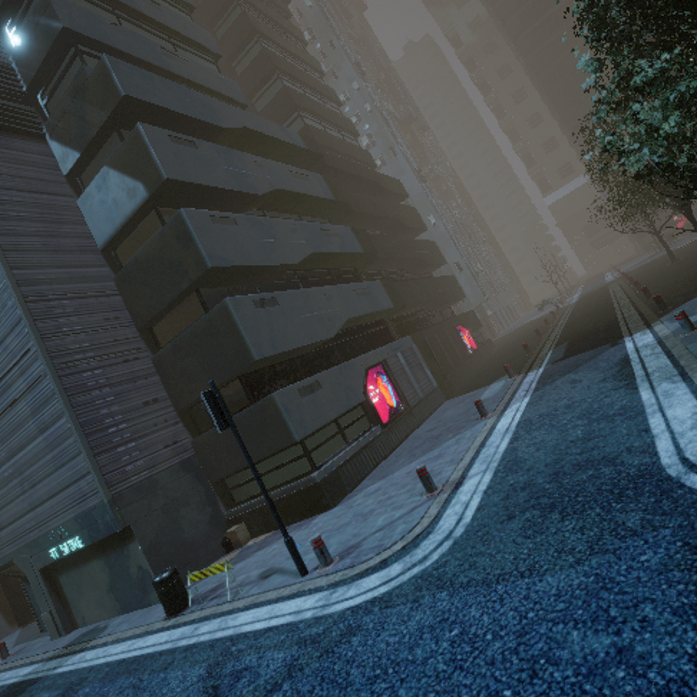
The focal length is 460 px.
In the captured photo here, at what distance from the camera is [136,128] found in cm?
1346

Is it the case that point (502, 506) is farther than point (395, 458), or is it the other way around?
point (395, 458)

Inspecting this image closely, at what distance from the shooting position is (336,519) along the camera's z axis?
11185 millimetres

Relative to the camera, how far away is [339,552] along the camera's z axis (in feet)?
28.9

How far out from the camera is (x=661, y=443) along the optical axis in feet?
21.0

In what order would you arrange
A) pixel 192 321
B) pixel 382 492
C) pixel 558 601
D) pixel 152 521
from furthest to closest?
pixel 192 321
pixel 152 521
pixel 382 492
pixel 558 601

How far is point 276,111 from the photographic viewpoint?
1152 inches

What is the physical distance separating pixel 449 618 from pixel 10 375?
14.0 meters

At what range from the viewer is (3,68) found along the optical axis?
15468 millimetres

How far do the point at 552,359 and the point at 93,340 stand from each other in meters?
16.0

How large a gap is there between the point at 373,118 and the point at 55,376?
160 feet

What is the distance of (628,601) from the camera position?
13.1ft

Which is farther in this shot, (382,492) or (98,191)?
(98,191)

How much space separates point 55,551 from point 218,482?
4.95 metres

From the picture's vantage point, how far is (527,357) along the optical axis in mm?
21464

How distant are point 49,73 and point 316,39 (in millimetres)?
46543

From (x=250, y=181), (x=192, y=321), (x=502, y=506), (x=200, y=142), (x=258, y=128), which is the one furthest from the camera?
(x=258, y=128)

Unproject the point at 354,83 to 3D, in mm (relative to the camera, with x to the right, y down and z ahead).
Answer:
(750, -30546, 51683)

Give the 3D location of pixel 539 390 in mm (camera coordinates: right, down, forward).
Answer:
(5627, 1216, 13560)

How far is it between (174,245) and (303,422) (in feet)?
21.3

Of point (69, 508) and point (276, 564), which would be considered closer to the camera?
point (276, 564)

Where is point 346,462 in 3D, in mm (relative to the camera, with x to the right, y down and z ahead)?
(-62, 3337, 13689)

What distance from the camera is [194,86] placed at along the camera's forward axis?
19.2 metres
